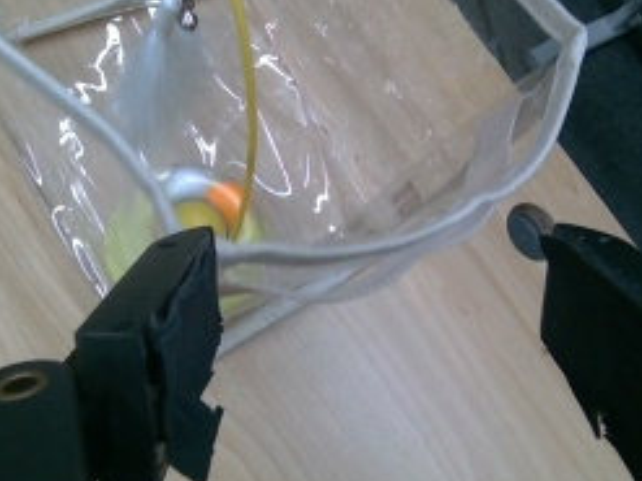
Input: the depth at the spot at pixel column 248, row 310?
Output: Roughly 0.354 m.
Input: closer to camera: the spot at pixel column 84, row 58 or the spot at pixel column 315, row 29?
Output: The spot at pixel column 84, row 58.
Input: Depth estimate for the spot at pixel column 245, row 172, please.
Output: Roughly 0.383 m.
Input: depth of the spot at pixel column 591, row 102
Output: Roughly 1.470 m.
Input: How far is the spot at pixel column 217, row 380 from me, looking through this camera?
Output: Roughly 0.337 m.
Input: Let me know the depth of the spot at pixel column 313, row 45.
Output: Roughly 0.435 m.
